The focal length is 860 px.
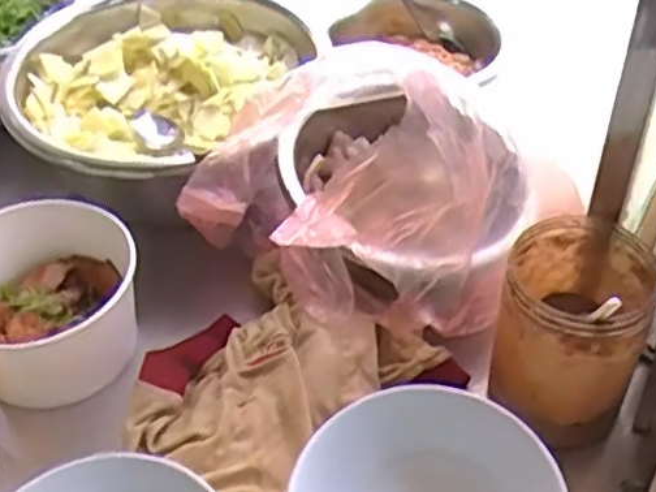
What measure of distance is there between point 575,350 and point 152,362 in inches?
11.59

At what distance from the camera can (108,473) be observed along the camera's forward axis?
49.5 cm

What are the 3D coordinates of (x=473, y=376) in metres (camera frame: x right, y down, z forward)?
(0.102, 0.092, 0.604)

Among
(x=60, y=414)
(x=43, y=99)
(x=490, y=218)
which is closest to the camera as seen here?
(x=490, y=218)

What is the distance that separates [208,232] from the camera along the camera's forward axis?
620 millimetres

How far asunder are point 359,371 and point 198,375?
4.49 inches

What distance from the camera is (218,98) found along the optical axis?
29.80 inches

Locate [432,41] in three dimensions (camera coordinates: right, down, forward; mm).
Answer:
(103, -202, 852)

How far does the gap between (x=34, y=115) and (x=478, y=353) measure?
41.3 cm

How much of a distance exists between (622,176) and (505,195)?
0.231ft

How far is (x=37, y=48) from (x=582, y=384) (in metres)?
0.542

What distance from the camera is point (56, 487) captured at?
19.22 inches

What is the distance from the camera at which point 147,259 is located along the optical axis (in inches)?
28.13

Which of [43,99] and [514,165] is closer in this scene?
[514,165]

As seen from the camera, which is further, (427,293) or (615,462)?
(615,462)

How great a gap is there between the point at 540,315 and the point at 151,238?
352 mm

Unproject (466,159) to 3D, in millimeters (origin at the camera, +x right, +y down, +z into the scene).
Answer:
(82, -51, 511)

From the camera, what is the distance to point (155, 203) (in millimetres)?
691

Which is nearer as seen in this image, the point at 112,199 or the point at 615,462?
the point at 615,462

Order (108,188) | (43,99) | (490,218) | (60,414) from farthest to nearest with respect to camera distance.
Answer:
1. (43,99)
2. (108,188)
3. (60,414)
4. (490,218)

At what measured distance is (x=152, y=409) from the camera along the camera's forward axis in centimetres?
57.7

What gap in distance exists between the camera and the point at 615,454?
606 millimetres

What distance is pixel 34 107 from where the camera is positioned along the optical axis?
2.374 ft
